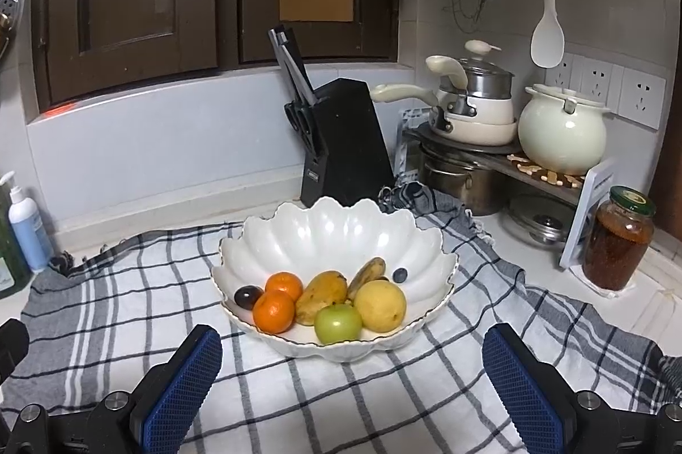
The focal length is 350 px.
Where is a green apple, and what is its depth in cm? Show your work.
Position in the image: (337, 323)
Opposite edges: (314, 327), (361, 319)
Apparent span = √((361 − 314)² + (327 − 319)²) = 48 px
Physical span ≈ 4.8 cm
Depth = focal length × physical span / apparent span = 350 × 4.8 / 48 = 35.0 cm
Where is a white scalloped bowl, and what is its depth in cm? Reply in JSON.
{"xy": [330, 229], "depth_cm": 51.5}
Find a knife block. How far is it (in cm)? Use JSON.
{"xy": [343, 140], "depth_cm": 56.3}
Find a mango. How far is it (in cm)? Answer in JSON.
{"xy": [321, 288], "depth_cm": 38.5}
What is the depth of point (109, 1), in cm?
40.1
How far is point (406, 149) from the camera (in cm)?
70.2
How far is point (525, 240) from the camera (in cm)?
56.7
